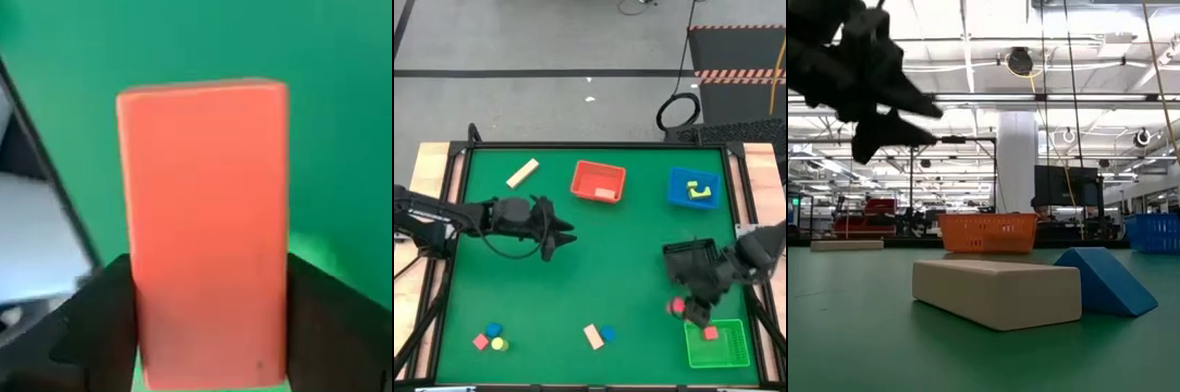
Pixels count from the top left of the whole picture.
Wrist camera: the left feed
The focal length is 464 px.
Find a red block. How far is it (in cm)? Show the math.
Location: (203, 232)
Edges: (202, 84), (202, 388)
Apparent size = 388 − 84 = 304 px
Physical size ≈ 5.9 cm
Depth = focal length × physical size / apparent size = 464 × 5.9 / 304 = 9.0 cm
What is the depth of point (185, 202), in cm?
8.5
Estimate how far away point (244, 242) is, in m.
0.086
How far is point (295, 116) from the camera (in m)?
0.212
